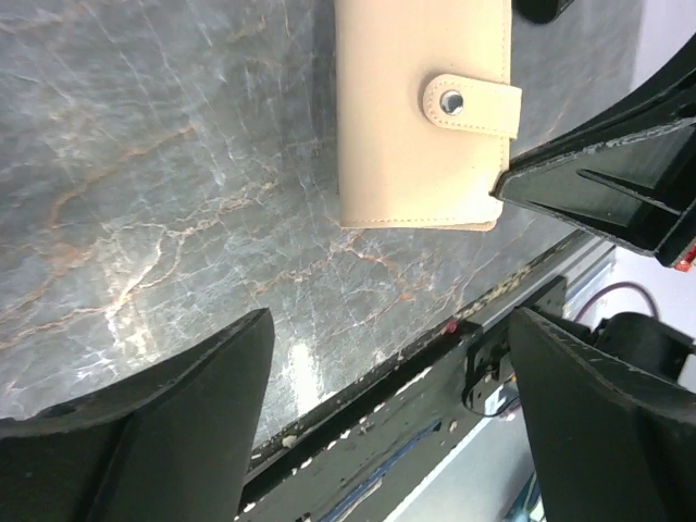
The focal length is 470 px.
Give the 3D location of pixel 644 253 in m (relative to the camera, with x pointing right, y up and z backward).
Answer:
(0.137, 0.003, -0.203)

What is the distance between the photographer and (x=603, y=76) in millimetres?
479

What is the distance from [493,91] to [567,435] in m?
0.148

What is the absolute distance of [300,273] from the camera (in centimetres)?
25.7

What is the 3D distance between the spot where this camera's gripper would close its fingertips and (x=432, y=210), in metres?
0.073

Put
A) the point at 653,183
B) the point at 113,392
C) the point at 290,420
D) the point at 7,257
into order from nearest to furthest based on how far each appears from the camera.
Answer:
the point at 113,392, the point at 7,257, the point at 653,183, the point at 290,420

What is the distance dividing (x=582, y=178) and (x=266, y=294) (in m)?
0.160

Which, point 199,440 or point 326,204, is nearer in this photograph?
point 199,440

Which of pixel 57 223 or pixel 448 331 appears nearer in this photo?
pixel 57 223

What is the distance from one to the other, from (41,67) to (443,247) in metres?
0.257

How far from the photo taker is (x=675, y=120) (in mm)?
172

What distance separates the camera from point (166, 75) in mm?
186

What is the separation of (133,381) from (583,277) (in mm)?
613

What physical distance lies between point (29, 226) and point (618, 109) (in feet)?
0.768

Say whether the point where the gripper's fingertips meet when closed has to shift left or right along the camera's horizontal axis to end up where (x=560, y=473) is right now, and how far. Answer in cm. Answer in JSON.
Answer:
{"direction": "right", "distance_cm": 3.4}

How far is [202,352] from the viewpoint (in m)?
0.109

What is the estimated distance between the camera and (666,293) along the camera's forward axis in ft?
2.108

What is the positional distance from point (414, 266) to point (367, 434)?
12.5 centimetres

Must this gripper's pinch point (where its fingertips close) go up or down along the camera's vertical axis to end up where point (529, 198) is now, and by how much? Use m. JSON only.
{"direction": "up", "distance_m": 0.047}

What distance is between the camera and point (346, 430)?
32.0 centimetres

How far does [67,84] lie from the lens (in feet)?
0.545

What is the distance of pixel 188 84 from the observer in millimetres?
192

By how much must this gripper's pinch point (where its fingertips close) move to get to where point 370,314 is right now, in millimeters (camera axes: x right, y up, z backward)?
(1, -16, -159)

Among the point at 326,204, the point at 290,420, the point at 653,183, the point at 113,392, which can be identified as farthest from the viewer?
the point at 290,420

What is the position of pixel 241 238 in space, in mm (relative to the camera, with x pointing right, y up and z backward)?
(-49, 10, -227)

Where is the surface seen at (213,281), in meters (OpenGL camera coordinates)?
(-0.060, -0.009, -0.222)

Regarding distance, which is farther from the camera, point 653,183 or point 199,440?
point 653,183
